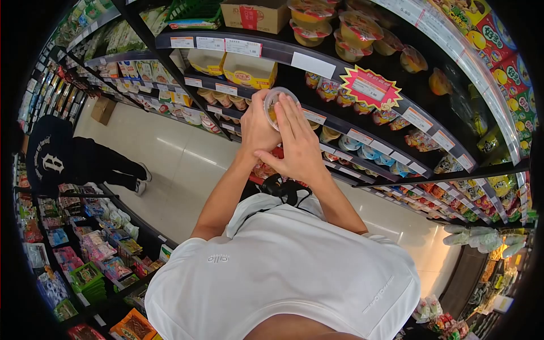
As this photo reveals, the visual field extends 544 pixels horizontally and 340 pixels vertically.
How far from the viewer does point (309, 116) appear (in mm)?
571

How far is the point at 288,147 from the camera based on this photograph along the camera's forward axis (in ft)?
1.00

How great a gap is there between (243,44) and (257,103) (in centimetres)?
18.1

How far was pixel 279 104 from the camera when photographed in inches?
11.80

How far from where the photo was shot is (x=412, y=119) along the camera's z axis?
1.067 feet

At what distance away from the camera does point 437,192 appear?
71.4 cm

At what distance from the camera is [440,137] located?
1.027ft

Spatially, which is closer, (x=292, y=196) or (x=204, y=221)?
(x=204, y=221)

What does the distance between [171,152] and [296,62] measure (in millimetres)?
1521

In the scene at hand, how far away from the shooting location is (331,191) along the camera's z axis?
0.35 metres

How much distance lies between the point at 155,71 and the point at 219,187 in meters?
0.75

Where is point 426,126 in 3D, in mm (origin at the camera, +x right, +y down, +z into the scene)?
(382, -114, 314)

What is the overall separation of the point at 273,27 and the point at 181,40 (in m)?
0.26

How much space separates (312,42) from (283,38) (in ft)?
0.23

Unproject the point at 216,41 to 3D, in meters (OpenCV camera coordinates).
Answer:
(-0.153, -0.318, 0.321)

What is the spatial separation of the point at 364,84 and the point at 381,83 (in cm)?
4.0

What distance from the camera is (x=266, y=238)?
0.943 feet

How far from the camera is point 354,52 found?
25.8 centimetres

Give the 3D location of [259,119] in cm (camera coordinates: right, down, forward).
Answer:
(-3.3, -8.8, 29.4)
